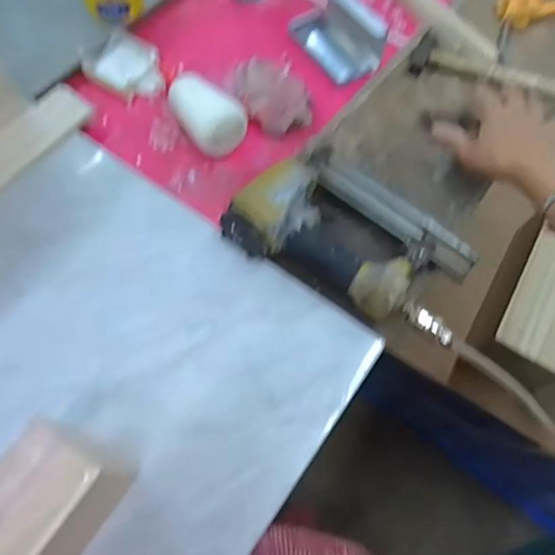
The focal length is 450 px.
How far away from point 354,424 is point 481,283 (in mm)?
441

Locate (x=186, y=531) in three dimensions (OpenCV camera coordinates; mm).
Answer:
(-77, 214, 383)

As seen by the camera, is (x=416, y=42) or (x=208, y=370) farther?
(x=416, y=42)

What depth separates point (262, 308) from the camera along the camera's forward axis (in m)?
0.464

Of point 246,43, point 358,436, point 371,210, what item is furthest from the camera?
point 358,436

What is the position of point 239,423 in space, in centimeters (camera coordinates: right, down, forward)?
(-3.6, 13.6, 42.4)

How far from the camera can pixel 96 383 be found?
16.83 inches

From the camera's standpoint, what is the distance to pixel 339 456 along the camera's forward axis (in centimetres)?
103.2

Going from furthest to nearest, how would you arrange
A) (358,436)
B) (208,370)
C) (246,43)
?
(358,436) > (246,43) > (208,370)

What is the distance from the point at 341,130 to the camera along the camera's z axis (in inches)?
22.69

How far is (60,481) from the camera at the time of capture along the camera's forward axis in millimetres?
302

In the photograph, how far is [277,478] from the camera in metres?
0.407

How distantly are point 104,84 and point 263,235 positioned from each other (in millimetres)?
330

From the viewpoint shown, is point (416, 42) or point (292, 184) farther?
point (416, 42)

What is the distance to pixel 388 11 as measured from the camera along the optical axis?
65.8 centimetres

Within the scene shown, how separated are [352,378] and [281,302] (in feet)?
0.337

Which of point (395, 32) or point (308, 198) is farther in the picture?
point (395, 32)

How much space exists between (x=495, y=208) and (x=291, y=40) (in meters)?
0.459

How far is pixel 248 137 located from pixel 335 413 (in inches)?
13.14

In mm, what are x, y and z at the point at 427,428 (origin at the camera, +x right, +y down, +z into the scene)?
(336, 337, 1014)

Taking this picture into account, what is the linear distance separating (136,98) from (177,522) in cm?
49.6

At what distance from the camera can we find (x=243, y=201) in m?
0.447

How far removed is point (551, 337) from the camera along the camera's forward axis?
0.620 m
